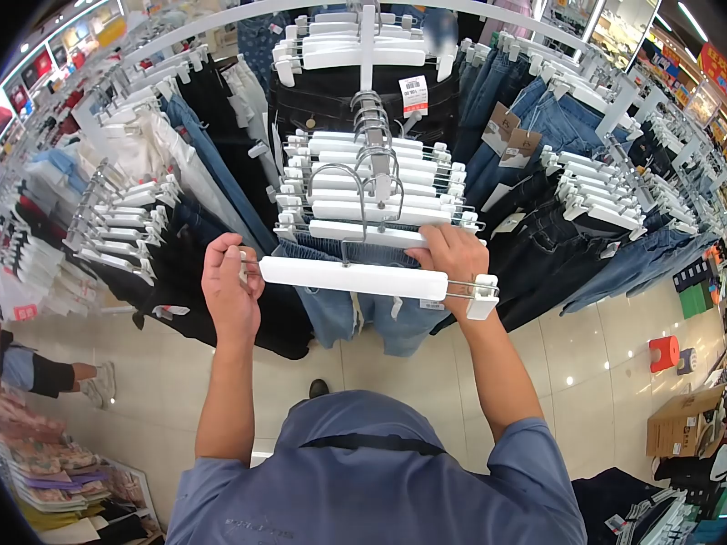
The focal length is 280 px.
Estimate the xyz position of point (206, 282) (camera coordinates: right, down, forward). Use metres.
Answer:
(-0.186, 0.011, 0.292)

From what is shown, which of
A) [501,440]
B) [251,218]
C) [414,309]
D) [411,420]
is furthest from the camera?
[251,218]

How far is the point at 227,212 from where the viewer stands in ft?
2.096

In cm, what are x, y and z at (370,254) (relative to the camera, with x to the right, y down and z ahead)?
(1.1, -2.8, 42.2)

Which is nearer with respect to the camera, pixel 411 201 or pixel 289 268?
pixel 289 268

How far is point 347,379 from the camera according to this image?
1370 millimetres

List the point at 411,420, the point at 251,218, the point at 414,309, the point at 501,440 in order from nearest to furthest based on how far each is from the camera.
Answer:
the point at 501,440, the point at 411,420, the point at 414,309, the point at 251,218

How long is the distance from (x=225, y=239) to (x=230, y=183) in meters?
0.429

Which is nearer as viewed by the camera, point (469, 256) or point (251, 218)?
point (469, 256)

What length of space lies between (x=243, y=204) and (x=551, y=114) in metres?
0.803

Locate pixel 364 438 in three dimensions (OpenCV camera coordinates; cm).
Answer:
(0.0, 23.6, 34.5)

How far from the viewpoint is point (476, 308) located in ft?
0.874

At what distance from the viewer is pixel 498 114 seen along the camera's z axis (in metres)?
0.538

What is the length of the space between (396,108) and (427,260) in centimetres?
29.2

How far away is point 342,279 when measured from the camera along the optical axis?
274 mm

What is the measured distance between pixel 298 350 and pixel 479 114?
4.095 ft

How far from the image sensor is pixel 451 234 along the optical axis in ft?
1.105

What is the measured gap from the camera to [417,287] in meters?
0.270

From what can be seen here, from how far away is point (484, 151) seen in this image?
0.652 meters

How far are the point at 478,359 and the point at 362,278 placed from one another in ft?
0.675

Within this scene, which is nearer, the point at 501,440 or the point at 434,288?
the point at 434,288

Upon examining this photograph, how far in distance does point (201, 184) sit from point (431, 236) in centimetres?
49.8

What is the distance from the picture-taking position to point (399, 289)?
0.898ft
